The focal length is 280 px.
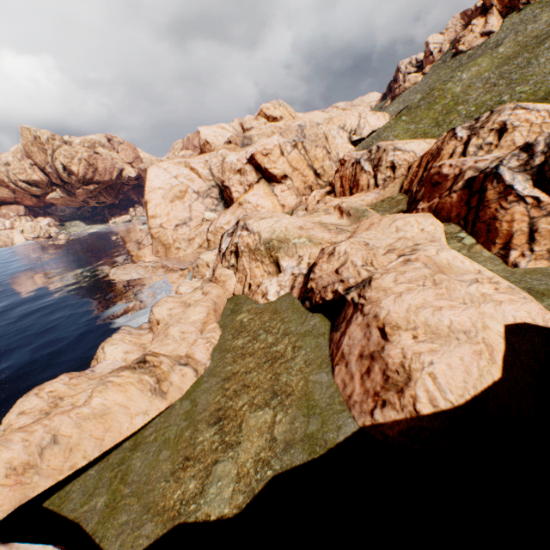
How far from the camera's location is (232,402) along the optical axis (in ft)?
47.5

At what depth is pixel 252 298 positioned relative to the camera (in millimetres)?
25422

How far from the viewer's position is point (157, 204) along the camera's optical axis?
2477 inches

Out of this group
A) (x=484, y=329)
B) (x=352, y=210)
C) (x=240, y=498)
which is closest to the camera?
(x=240, y=498)

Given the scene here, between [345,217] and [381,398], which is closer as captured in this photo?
[381,398]

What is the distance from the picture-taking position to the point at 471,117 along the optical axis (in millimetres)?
54312

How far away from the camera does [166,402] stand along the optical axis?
51.7 feet

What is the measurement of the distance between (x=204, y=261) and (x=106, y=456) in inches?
955

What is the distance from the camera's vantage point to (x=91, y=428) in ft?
42.1

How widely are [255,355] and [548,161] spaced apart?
70.0 feet

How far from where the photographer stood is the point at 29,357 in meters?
27.0

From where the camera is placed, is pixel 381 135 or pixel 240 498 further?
pixel 381 135

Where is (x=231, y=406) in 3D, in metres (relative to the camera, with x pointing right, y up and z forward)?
(-2.25, -6.81, 14.28)

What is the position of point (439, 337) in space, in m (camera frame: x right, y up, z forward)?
(6.45, -2.44, 10.78)

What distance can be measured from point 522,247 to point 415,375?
39.9 feet

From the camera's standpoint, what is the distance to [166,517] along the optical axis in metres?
10.2

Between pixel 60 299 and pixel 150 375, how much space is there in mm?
36872

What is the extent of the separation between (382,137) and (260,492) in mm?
73579

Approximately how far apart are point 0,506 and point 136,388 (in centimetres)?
594

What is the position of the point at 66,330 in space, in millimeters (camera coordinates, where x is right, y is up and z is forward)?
(-23954, -6371, 31609)

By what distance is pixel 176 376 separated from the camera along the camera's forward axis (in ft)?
54.6

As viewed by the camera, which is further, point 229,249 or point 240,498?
point 229,249

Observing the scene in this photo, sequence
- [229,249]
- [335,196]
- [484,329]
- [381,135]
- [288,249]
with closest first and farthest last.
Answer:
[484,329] < [288,249] < [229,249] < [335,196] < [381,135]
